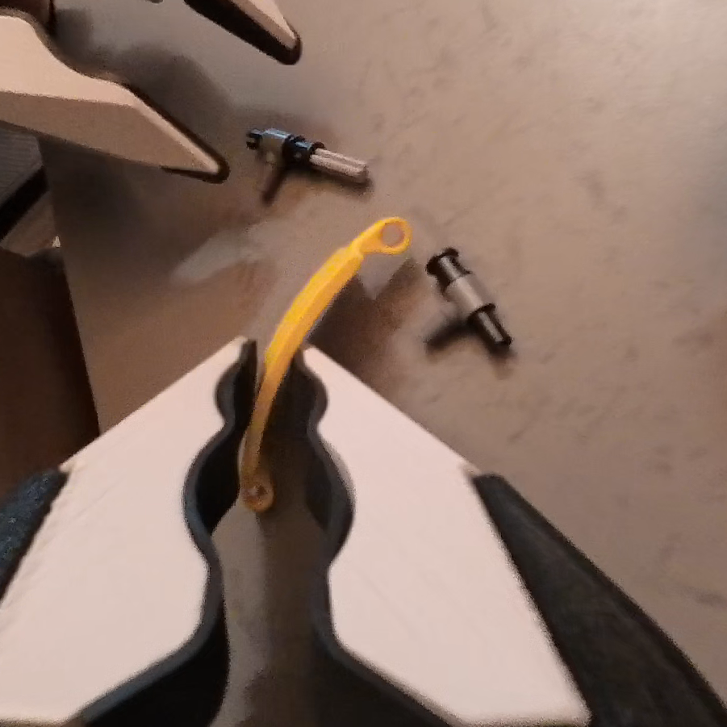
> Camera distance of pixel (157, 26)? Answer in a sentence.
Relative to the camera, pixel (157, 26) sits at a depth of 212mm.
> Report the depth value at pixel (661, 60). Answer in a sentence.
The camera sees pixel (661, 60) at a depth of 135mm.
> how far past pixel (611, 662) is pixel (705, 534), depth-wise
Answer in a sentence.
The depth gap between pixel (611, 662) and the farther pixel (705, 534) is 42mm.
